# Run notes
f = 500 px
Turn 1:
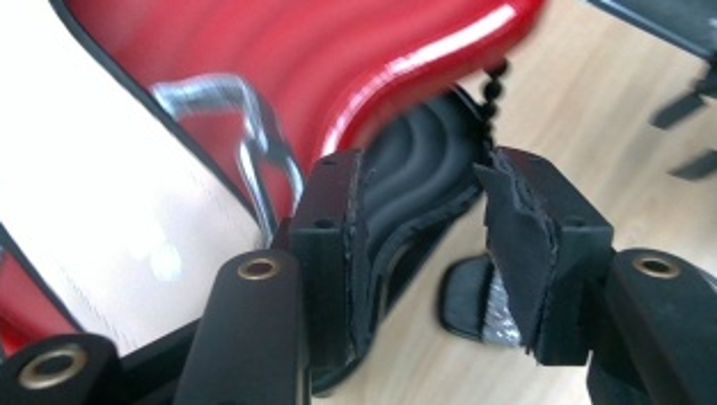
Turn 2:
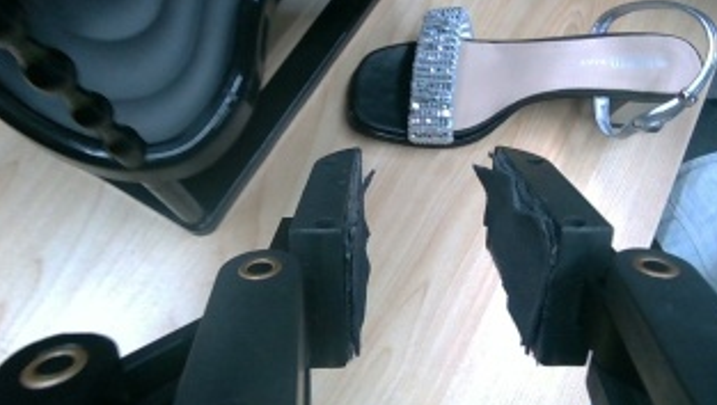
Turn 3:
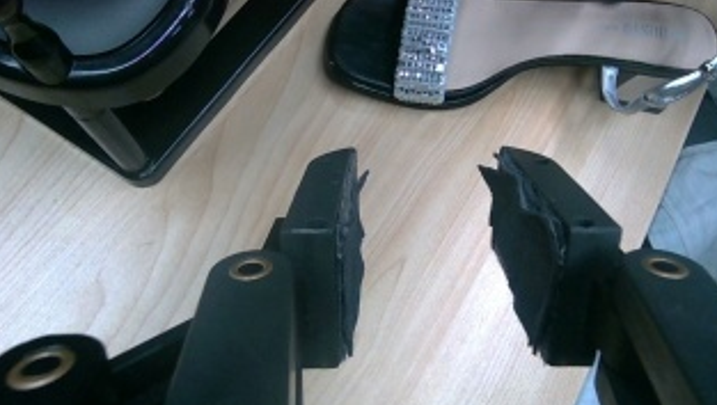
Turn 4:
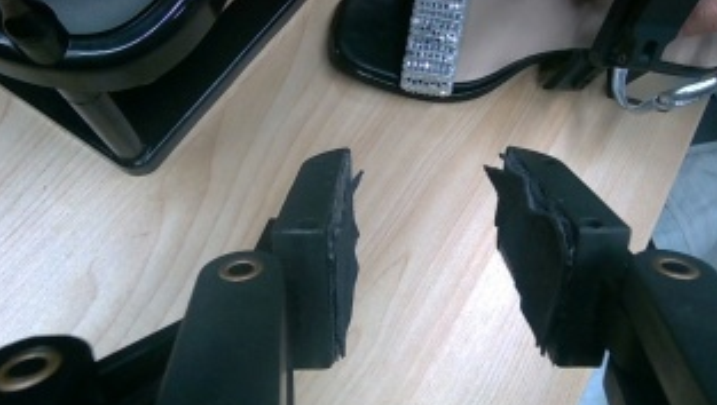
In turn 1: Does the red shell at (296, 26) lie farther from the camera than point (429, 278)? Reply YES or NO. NO.
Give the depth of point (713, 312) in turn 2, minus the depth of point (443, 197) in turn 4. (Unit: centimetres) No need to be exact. -23 centimeters.
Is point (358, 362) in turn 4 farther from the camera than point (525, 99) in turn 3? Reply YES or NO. NO.
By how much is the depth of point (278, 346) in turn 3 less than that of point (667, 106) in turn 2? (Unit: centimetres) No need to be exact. 25 centimeters.
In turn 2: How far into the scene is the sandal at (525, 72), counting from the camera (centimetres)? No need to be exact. Roughly 35 centimeters.
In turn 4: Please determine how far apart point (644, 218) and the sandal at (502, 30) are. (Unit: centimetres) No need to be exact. Roughly 15 centimeters.
